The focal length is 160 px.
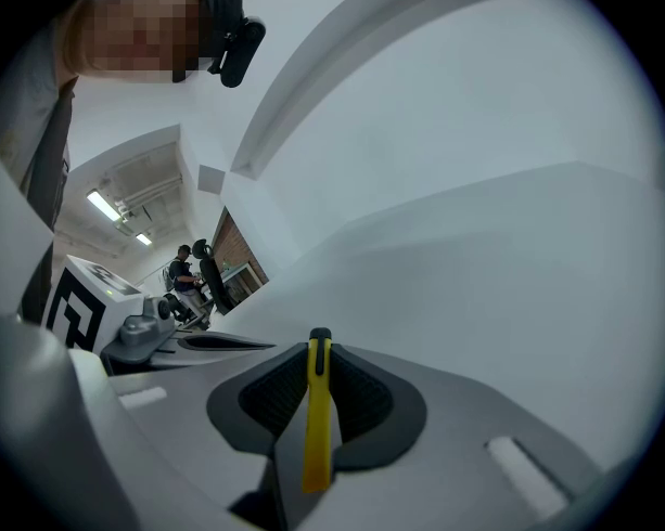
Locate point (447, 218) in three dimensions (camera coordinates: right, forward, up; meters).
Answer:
(0.239, 0.296, 0.097)

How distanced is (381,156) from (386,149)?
0.121 feet

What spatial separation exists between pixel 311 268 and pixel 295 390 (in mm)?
368

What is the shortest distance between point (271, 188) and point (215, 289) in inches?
37.77

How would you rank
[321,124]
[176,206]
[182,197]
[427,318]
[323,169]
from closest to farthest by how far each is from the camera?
[427,318]
[321,124]
[323,169]
[182,197]
[176,206]

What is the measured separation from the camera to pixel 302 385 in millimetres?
90

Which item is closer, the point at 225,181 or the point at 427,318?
the point at 427,318

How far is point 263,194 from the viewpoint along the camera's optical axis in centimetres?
112.4

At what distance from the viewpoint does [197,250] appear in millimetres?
1181

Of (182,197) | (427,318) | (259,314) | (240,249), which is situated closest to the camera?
(427,318)

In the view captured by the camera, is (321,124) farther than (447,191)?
Yes

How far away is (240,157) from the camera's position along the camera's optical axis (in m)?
0.882

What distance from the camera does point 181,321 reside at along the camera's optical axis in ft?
10.706

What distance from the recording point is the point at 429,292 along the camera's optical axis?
0.162m

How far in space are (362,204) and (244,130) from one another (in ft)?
2.502

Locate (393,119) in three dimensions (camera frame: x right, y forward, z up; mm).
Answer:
(220, 450, 516)

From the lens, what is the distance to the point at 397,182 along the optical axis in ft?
1.926

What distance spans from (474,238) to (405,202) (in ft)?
1.600

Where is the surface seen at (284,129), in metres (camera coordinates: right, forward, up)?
(-0.249, 0.707, 0.732)

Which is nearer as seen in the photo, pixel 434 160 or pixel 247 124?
pixel 434 160

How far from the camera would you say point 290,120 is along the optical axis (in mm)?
659

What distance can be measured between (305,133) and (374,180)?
423 millimetres

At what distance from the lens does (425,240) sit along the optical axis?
268 mm
